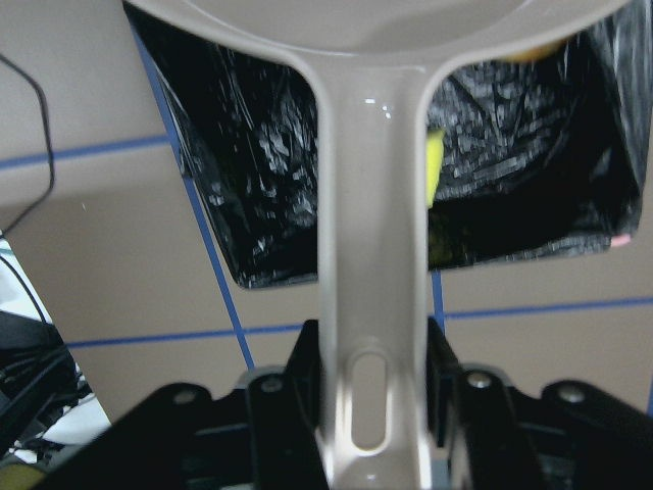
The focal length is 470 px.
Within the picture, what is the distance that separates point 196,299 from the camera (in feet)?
1.867

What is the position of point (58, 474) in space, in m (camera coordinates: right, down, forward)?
(-0.047, 0.040, 0.081)

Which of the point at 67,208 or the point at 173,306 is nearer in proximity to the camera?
the point at 67,208

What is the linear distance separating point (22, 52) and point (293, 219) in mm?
304

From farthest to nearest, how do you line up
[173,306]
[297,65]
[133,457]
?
[173,306]
[297,65]
[133,457]

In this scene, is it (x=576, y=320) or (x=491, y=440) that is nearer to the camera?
(x=491, y=440)

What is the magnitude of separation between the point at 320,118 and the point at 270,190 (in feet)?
1.021

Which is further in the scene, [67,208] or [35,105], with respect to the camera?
[67,208]

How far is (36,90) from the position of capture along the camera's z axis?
464mm

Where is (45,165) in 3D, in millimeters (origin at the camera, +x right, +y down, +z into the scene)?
(-307, -84, 505)

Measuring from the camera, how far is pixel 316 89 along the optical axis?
146 millimetres

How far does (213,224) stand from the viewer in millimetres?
467

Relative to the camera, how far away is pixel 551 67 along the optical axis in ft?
1.270

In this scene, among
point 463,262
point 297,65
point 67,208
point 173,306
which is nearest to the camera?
point 297,65

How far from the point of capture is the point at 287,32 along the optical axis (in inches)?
6.56

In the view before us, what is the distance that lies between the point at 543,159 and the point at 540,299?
0.179 m

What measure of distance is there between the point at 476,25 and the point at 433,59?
0.107 ft

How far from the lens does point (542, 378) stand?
22.64 inches

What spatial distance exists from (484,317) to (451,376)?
45.7cm

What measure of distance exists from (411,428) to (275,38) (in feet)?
0.443

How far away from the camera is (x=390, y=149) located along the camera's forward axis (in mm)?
151

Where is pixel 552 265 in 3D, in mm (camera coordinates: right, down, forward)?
(237, 23, 504)

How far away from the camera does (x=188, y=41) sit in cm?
39.8
